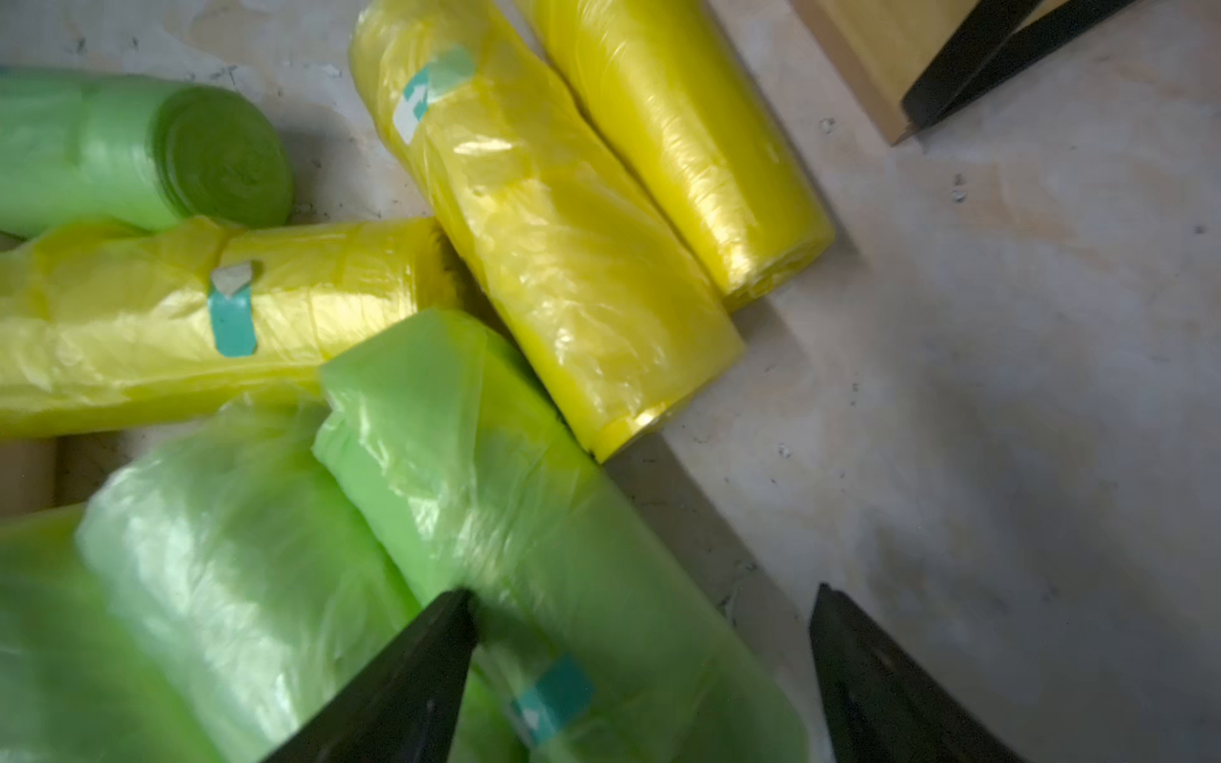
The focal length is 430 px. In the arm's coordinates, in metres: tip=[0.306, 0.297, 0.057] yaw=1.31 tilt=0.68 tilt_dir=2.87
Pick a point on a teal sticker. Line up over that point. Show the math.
Teal sticker: pixel (557, 701)
Going straight down, the gripper lands at: (633, 614)
Error right in the image ≈ -0.014 m
Error up in the image ≈ -0.012 m
Image right, in the arm's axes = (cos(yaw), sin(yaw)) = (cos(1.31), sin(1.31)) = (0.258, 0.966)
Image up, in the arm's axes = (-sin(yaw), cos(yaw)) = (-0.966, 0.258)
Move = error right × image right + error up × image up = -0.014 × (0.258, 0.966) + (-0.012) × (-0.966, 0.258) = (0.008, -0.017) m
New position = tip + move = (0.306, 0.297) + (0.008, -0.017) = (0.314, 0.280) m
Length of the move = √(0.008² + (-0.017)²) = 0.019 m
Lined up before the move (within 0.02 m)? 0.019 < 0.02, so yes
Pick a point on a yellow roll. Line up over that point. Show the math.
Yellow roll: pixel (595, 284)
Going straight down, the gripper lands at: (633, 614)
Error right in the image ≈ -0.009 m
Error up in the image ≈ 0.069 m
Image right, in the arm's axes = (cos(yaw), sin(yaw)) = (cos(1.31), sin(1.31)) = (0.258, 0.966)
Image up, in the arm's axes = (-sin(yaw), cos(yaw)) = (-0.966, 0.258)
Move = error right × image right + error up × image up = -0.009 × (0.258, 0.966) + 0.069 × (-0.966, 0.258) = (-0.069, 0.009) m
New position = tip + move = (0.306, 0.297) + (-0.069, 0.009) = (0.237, 0.306) m
Length of the move = √((-0.069)² + 0.009²) = 0.070 m
Lined up before the move (within 0.02 m)? 0.070 ≥ 0.02, so no
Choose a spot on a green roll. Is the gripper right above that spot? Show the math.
Green roll: pixel (146, 152)
Going straight down, the gripper lands at: (633, 614)
Error right in the image ≈ -0.132 m
Error up in the image ≈ 0.107 m
Image right, in the arm's axes = (cos(yaw), sin(yaw)) = (cos(1.31), sin(1.31)) = (0.258, 0.966)
Image up, in the arm's axes = (-sin(yaw), cos(yaw)) = (-0.966, 0.258)
Move = error right × image right + error up × image up = -0.132 × (0.258, 0.966) + 0.107 × (-0.966, 0.258) = (-0.137, -0.100) m
New position = tip + move = (0.306, 0.297) + (-0.137, -0.100) = (0.169, 0.197) m
Length of the move = √((-0.137)² + (-0.100)²) = 0.170 m
Lined up (within 0.02 m)? 0.170 ≥ 0.02, so no
